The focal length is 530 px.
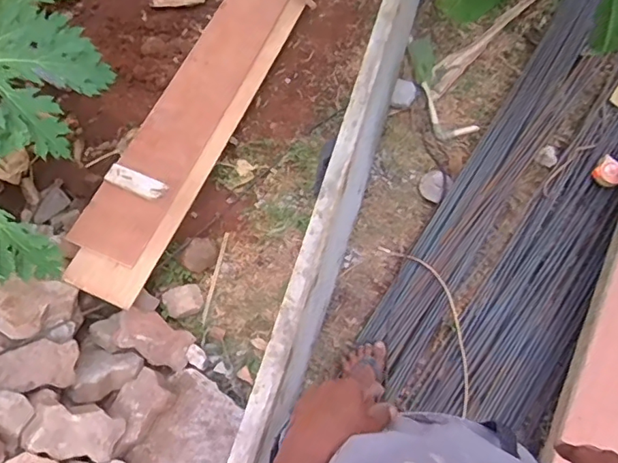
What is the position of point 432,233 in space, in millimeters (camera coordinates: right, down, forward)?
(332, 6, 1442)

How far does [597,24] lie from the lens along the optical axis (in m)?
1.400

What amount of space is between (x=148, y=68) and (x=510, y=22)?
114.1 centimetres

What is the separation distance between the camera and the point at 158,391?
48.78 inches

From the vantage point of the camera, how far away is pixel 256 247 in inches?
59.37

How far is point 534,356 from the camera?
1.363 meters

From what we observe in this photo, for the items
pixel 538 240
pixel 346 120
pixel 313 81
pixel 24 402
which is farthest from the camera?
pixel 313 81

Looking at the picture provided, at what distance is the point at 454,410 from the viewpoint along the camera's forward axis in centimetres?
132.6

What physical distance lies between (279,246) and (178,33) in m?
0.853

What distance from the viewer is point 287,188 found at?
157.7 cm

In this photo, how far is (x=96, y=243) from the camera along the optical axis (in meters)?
1.341

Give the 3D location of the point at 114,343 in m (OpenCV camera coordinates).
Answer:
(-0.504, 0.291, 1.342)

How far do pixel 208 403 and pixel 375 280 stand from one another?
21.45 inches

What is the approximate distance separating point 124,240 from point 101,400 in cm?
40.2

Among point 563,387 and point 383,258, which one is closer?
point 563,387

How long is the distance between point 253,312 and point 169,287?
0.800ft

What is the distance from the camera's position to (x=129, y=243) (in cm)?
135.0

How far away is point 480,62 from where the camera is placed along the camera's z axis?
1675 mm

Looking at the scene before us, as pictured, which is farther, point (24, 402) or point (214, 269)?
point (214, 269)

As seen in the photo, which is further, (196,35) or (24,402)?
(196,35)

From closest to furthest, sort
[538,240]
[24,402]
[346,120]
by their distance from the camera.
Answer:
[24,402] → [346,120] → [538,240]

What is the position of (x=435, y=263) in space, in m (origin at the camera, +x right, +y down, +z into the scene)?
(0.337, 0.086, 1.424)

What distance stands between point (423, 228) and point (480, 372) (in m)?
0.409
